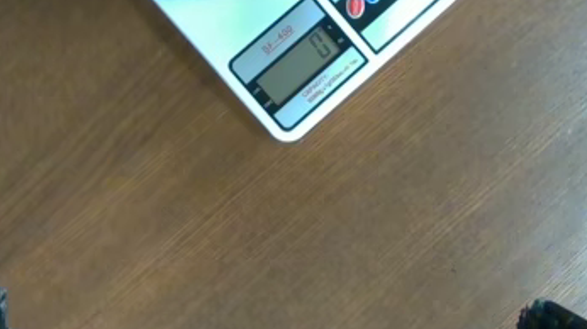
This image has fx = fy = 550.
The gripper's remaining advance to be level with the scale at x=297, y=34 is 26 centimeters.
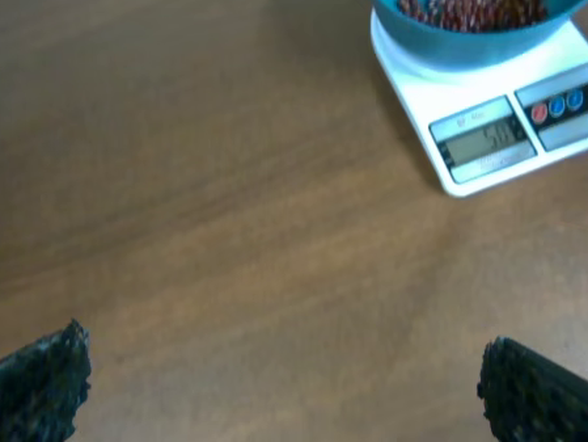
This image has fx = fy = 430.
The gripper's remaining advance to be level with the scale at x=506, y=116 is 26 centimeters.
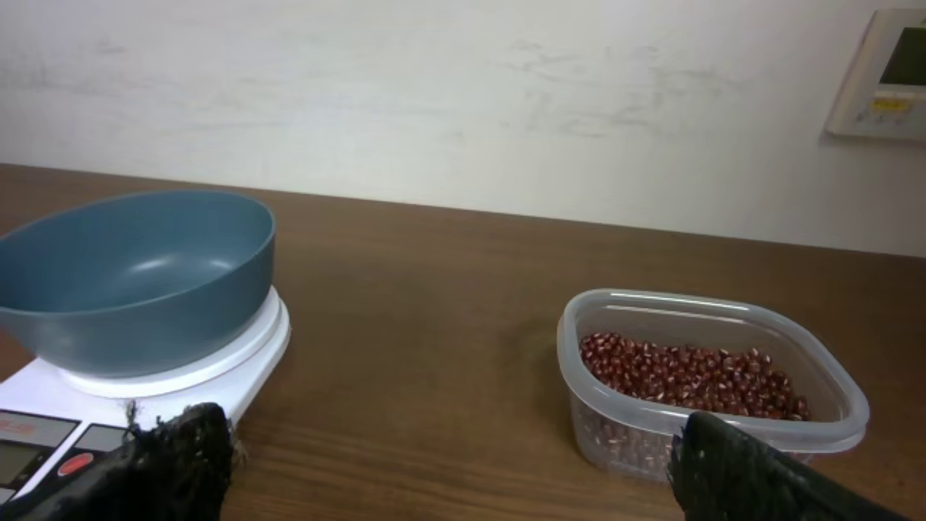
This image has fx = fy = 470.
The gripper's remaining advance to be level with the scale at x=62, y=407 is 14 centimeters.
